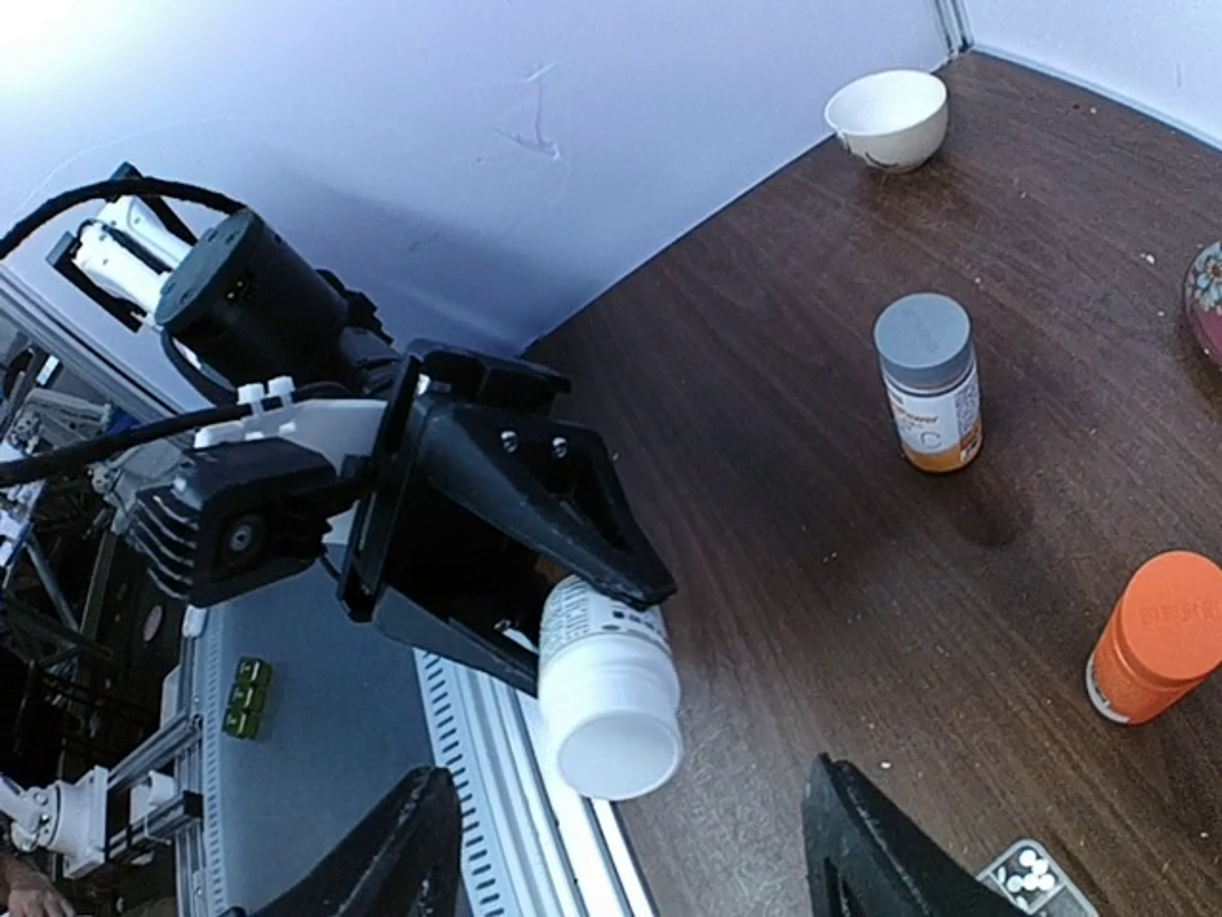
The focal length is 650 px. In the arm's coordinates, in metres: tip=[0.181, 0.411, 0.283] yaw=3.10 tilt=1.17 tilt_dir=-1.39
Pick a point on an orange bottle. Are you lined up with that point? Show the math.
Orange bottle: pixel (1159, 644)
Where the gripper would land if it went straight down: (877, 851)
Gap right in the image: about 0.138 m
Gap up in the image: about 0.040 m
Image right, in the arm's axes = (cos(yaw), sin(yaw)) = (cos(3.10), sin(3.10)) = (-0.999, 0.042)
Image up, in the arm's axes = (-sin(yaw), cos(yaw)) = (-0.042, -0.999)
Move = gap right * image right + gap up * image up = 0.138 * (-0.999, 0.042) + 0.040 * (-0.042, -0.999) = (-0.140, -0.034) m
Target = tip + move = (0.181, 0.411) + (-0.140, -0.034) = (0.041, 0.377) m
Distance to move = sqrt((-0.140)^2 + (-0.034)^2) = 0.144 m
Lined up (within 0.02 m)? 0.144 >= 0.02, so no
